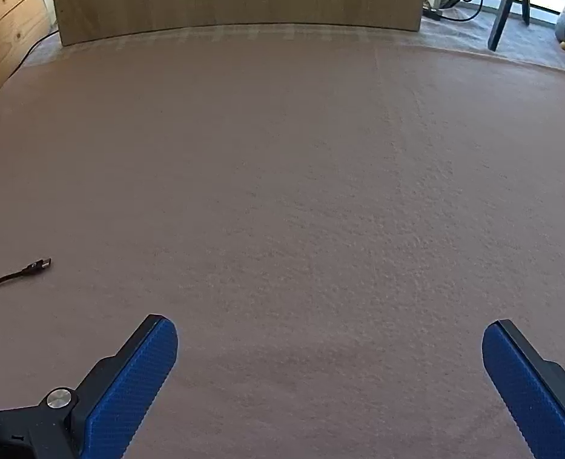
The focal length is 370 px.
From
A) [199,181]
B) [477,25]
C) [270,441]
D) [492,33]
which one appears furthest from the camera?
[477,25]

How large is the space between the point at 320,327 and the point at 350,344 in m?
0.023

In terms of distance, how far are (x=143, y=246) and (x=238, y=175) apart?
0.323 ft

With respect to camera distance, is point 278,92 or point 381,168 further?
point 278,92

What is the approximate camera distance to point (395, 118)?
13.51 inches

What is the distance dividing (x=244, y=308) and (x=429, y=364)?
0.127 metres

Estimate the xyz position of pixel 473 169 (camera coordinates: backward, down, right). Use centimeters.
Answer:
(-30.5, -5.4, 17.3)

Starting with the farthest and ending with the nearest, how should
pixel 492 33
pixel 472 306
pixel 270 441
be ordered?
pixel 492 33 → pixel 472 306 → pixel 270 441

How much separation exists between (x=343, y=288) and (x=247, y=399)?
0.099m

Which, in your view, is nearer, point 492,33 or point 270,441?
point 270,441

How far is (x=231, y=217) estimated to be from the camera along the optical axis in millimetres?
287

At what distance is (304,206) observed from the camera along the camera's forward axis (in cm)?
29.0

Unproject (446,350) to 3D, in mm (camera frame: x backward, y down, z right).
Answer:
(-221, 82, 106)

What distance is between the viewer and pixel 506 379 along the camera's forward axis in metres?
0.084

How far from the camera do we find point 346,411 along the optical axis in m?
0.206

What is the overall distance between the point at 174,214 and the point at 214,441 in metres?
0.172

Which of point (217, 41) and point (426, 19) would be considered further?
point (426, 19)

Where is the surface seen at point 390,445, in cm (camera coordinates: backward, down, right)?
(-19.1, 13.2, 6.1)

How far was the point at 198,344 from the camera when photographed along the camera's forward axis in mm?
233

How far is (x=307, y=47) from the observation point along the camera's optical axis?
0.420 metres

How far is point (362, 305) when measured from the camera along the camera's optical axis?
243 mm

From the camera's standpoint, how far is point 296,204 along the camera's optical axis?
291 mm

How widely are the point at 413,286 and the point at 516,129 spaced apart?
0.766ft
